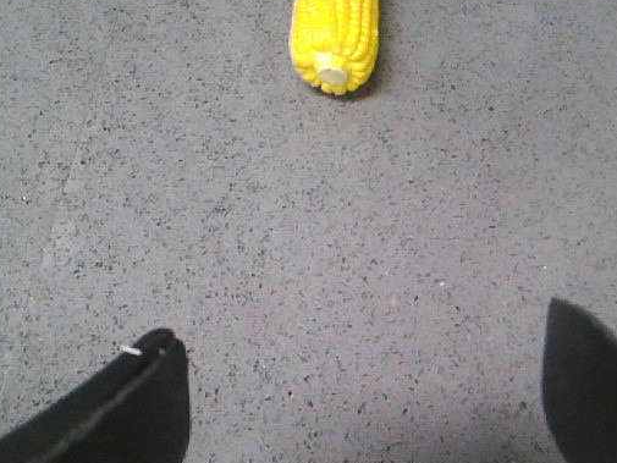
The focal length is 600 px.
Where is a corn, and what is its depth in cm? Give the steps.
Pixel: (332, 40)
Opposite edges: (293, 9), (378, 9)
Size in the image = 378 − 293 = 85 px
Real size ≈ 5.0 cm
Distance = focal length × real size / size in the image = 600 × 5.0 / 85 = 35.3 cm
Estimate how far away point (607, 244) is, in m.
0.314
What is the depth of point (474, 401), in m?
0.270
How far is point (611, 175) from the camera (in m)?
0.338
